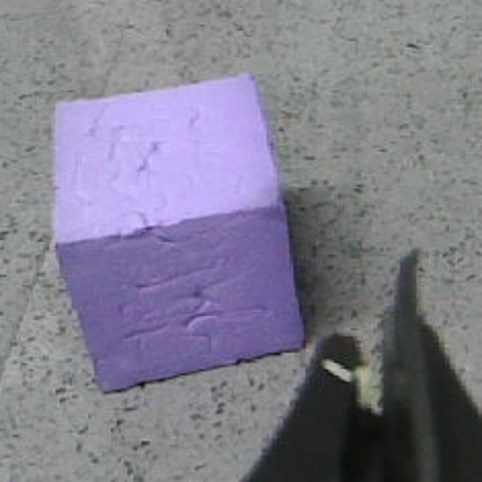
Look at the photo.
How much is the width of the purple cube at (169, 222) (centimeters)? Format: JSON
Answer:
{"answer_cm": 5.7}
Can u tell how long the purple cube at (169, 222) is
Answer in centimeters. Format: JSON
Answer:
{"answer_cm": 8.1}
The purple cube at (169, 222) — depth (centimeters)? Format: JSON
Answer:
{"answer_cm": 25.6}
